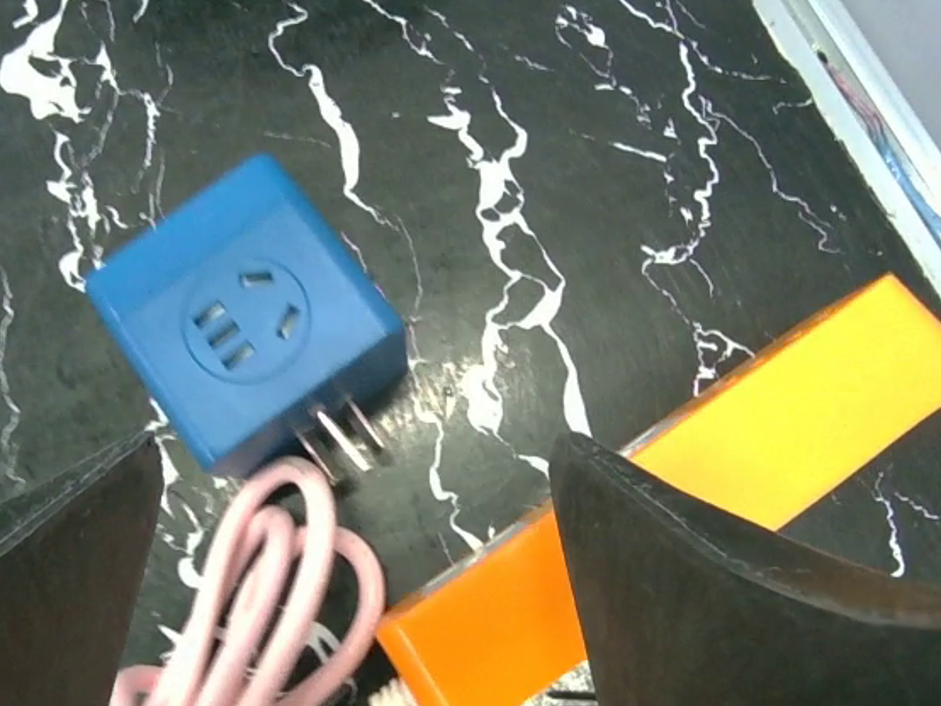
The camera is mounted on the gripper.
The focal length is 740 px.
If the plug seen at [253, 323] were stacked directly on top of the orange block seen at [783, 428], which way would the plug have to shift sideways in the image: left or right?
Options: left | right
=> right
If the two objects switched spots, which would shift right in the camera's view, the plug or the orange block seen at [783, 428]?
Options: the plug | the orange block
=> the plug
